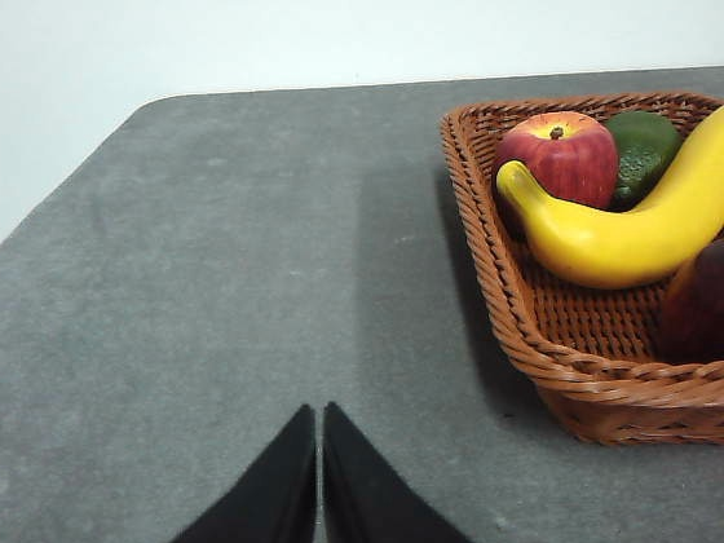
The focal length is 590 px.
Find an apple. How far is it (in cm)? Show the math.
Location: (566, 149)
Opposite edges: (504, 136), (617, 169)
Apparent span = √((617 - 504)² + (169 - 136)²) = 118 px
Real span ≈ 6.4 cm
Depth = focal length × real span / apparent span = 590 × 6.4 / 118 = 32.0 cm
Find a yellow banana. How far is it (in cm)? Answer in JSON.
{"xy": [592, 247], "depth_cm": 28.4}
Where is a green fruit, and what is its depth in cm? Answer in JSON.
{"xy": [648, 140], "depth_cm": 35.7}
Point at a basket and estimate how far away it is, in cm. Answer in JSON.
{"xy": [601, 394], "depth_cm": 20.0}
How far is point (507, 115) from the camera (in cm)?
41.8
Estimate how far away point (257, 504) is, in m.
0.083
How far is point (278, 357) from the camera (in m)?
0.310
